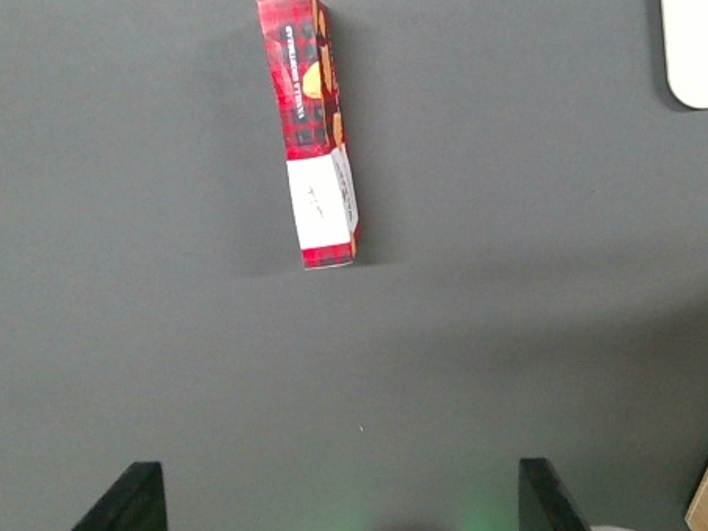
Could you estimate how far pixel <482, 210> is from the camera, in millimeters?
Approximately 590 millimeters.
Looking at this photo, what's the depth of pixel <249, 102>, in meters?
Approximately 0.570 meters.
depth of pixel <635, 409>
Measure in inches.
Approximately 25.5 inches.
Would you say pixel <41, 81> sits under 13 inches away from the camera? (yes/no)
No.
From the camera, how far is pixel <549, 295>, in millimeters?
Approximately 613 millimeters.
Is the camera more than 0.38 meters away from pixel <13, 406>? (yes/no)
Yes.
